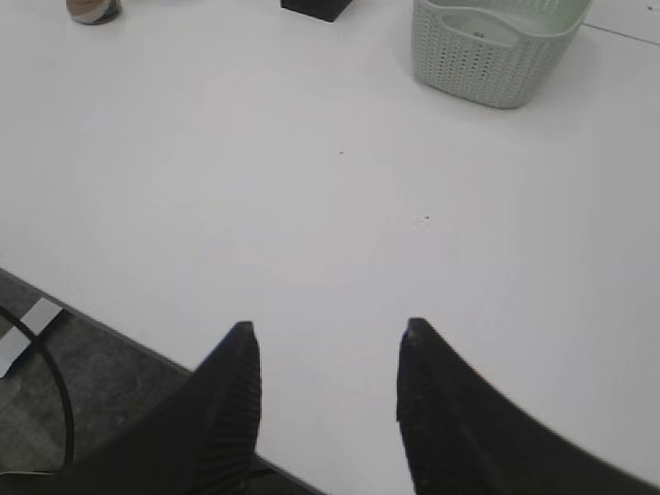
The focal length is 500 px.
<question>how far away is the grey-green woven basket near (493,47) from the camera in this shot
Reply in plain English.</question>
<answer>The camera sees the grey-green woven basket near (493,47) at a depth of 451 millimeters.</answer>
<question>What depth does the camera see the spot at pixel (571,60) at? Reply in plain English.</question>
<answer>The spot at pixel (571,60) is at a depth of 563 millimeters.</answer>
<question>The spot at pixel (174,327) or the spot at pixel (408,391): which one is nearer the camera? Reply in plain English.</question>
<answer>Of the spot at pixel (174,327) and the spot at pixel (408,391), nearest the camera position is the spot at pixel (408,391).</answer>
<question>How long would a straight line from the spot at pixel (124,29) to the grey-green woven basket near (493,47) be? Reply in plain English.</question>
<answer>The segment joining the spot at pixel (124,29) and the grey-green woven basket near (493,47) has a length of 403 millimeters.</answer>
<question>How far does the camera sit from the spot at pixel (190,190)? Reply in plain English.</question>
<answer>In camera coordinates, the spot at pixel (190,190) has a depth of 434 millimeters.</answer>
